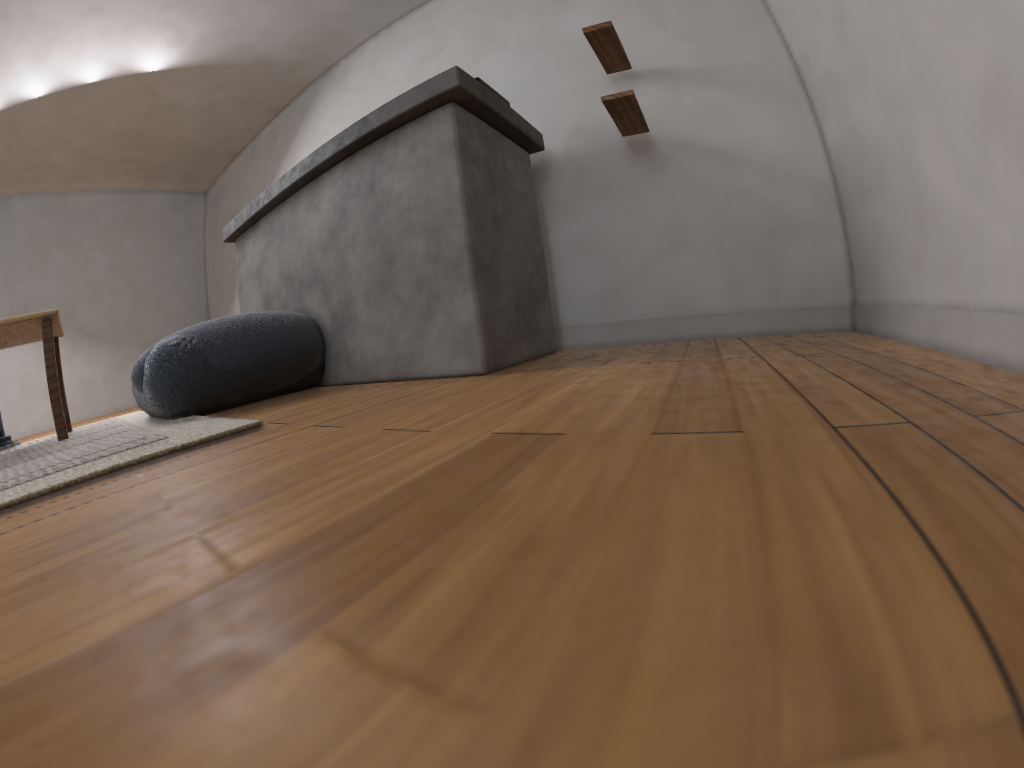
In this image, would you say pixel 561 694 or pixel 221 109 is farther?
pixel 221 109

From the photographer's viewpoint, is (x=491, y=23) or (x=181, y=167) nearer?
(x=491, y=23)

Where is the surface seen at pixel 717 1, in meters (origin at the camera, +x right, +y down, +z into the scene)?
(1.195, -2.225, 1.290)

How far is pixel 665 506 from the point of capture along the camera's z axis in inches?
12.44

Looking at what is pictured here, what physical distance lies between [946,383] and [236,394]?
2293 millimetres

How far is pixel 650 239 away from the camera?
73.33 inches

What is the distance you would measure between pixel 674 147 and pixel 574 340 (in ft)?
3.970

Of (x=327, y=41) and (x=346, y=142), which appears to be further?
(x=327, y=41)

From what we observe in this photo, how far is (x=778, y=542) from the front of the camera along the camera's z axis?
8.74 inches

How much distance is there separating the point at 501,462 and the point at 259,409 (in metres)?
1.325

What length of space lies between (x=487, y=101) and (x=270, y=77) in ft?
10.022

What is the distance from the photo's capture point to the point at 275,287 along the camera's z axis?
2.007 meters

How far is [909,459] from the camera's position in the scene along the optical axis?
0.258 meters

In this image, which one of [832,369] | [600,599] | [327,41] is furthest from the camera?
[327,41]

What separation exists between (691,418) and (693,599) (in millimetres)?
410

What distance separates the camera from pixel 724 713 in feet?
0.363

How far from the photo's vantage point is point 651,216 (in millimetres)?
1833

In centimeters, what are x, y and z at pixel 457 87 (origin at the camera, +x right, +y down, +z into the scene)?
(-20.6, -111.8, 119.0)

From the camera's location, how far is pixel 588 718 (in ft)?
0.420

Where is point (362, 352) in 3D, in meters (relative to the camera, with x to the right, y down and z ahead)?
(-0.685, -0.144, 1.720)

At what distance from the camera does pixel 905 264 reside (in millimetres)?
856

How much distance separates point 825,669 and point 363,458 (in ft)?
1.980

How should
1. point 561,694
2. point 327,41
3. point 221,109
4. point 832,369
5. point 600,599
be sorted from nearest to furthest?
point 561,694
point 600,599
point 832,369
point 327,41
point 221,109
